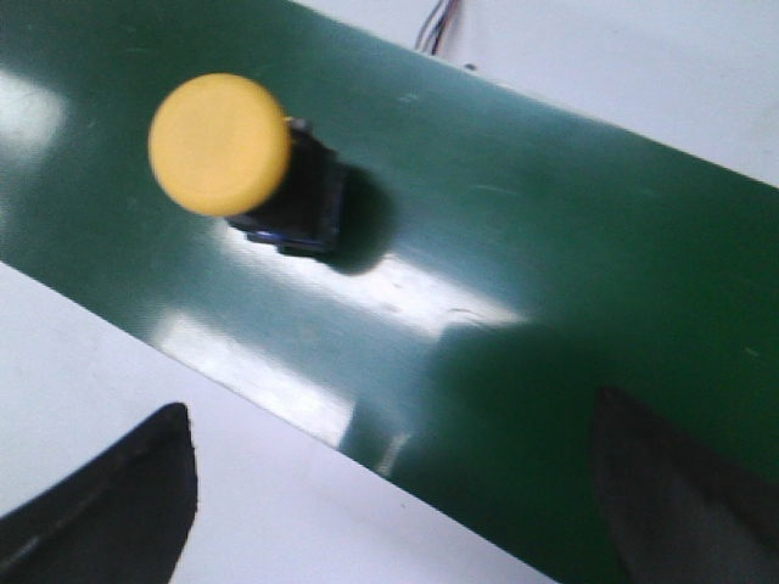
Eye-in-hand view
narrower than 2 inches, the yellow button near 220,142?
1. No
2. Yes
2.
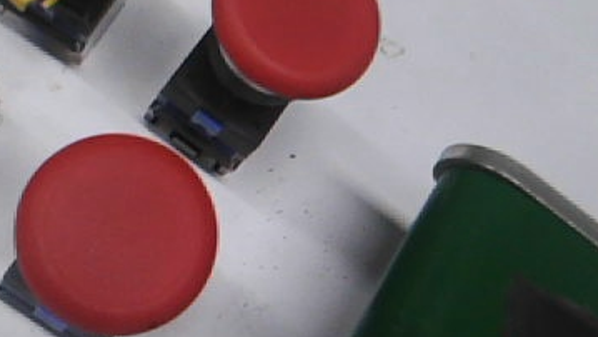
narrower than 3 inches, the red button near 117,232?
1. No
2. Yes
2.
